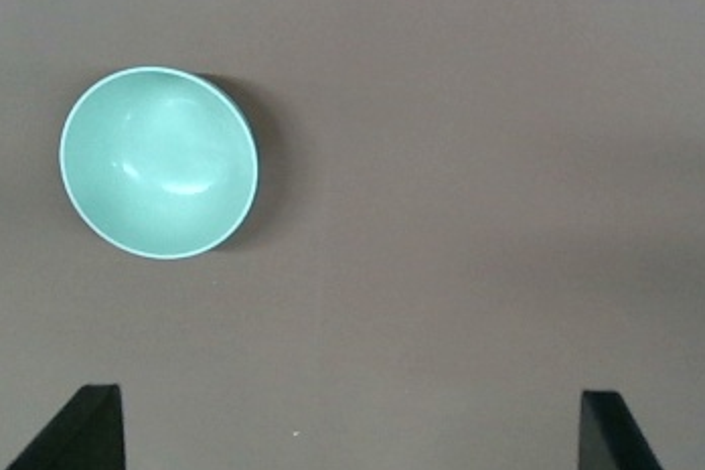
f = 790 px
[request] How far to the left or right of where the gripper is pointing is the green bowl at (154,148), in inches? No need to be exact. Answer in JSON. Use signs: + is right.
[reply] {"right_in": -7}
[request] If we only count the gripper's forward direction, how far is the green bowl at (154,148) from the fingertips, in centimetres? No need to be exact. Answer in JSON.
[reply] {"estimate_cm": 41}
